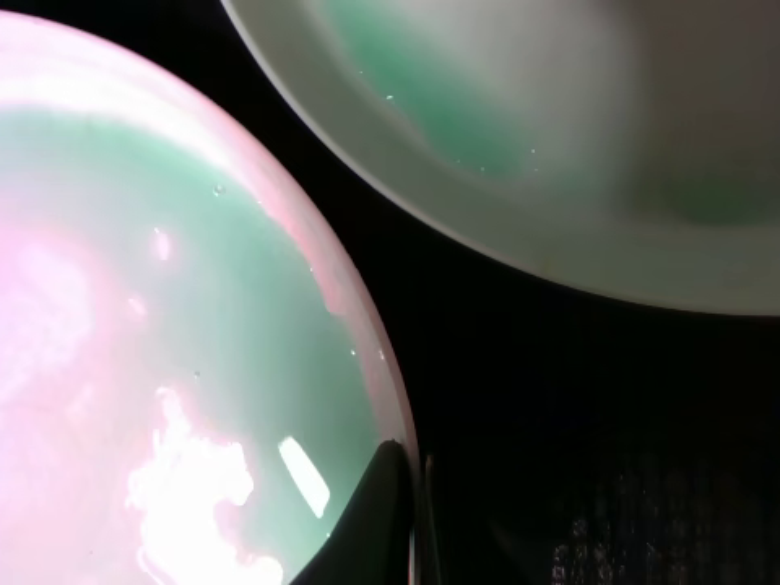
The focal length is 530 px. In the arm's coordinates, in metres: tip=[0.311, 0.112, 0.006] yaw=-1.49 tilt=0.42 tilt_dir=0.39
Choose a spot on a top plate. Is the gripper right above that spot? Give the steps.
Top plate: at (665, 151)
Going straight down, the gripper lands at: (410, 460)
Error right in the picture ≈ 0.045 m
Error up in the picture ≈ 0.059 m
Picture right, in the arm's axes = (cos(yaw), sin(yaw)) = (cos(-1.49), sin(-1.49)) = (0.081, -0.997)
Picture up, in the arm's axes = (-sin(yaw), cos(yaw)) = (0.997, 0.081)
Move = error right × picture right + error up × picture up = 0.045 × (0.081, -0.997) + 0.059 × (0.997, 0.081) = (0.062, -0.040) m
New position = tip + move = (0.311, 0.112) + (0.062, -0.040) = (0.373, 0.072) m
Length of the move = √(0.062² + (-0.040)²) = 0.074 m
Lined up (within 0.02 m)? 0.074 ≥ 0.02, so no
